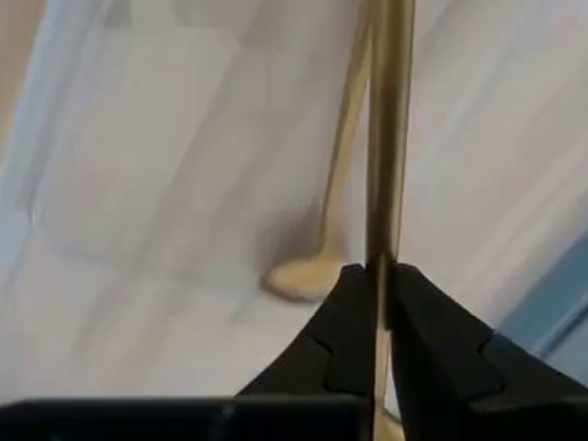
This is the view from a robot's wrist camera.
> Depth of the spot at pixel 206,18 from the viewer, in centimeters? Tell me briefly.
From where the picture was taken, the spot at pixel 206,18 is about 15.2cm away.
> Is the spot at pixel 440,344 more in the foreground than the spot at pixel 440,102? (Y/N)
Y
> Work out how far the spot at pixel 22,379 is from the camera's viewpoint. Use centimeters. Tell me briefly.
Seen from the camera, the spot at pixel 22,379 lies at a depth of 22.8cm.
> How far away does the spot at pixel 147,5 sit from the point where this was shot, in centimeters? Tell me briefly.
Along the camera's viewing axis, the spot at pixel 147,5 is 14.8cm out.
